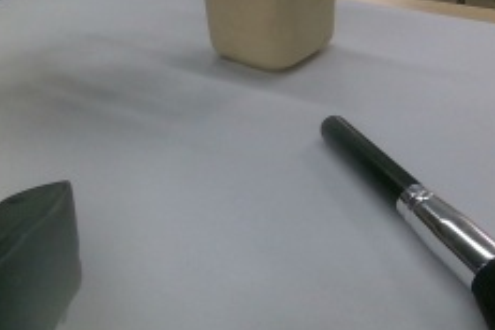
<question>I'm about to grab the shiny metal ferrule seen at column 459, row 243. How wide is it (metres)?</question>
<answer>0.018 metres.</answer>
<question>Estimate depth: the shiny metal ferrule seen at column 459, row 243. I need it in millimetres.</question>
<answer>183 millimetres.</answer>
